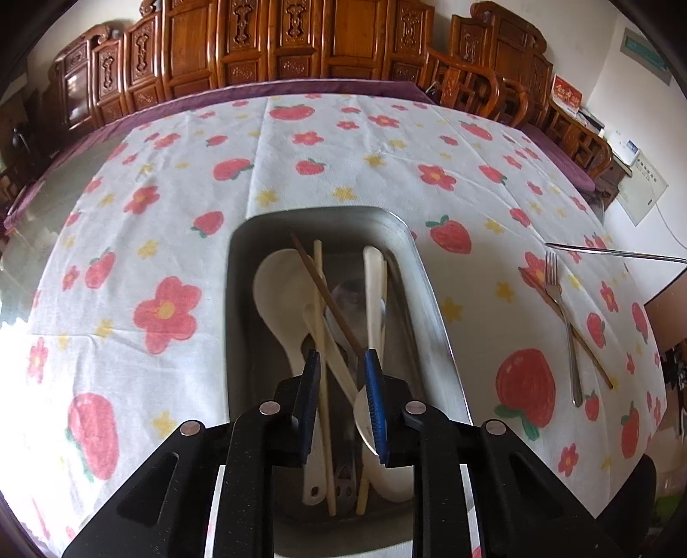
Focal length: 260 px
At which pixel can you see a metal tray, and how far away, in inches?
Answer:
(434, 309), 5.8 inches
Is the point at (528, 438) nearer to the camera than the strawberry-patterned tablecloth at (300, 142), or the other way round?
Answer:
The point at (528, 438)
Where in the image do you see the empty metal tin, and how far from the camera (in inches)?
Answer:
I'd need a view that shows the empty metal tin, and this one doesn't.
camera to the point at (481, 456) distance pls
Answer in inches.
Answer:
2.3 inches
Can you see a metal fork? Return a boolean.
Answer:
True
